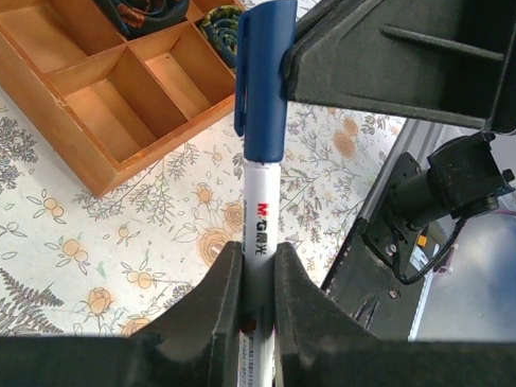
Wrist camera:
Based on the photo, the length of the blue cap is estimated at 40 mm.
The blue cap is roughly 13 mm across.
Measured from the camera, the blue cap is 112 mm away.
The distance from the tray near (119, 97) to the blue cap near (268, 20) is 331 mm.
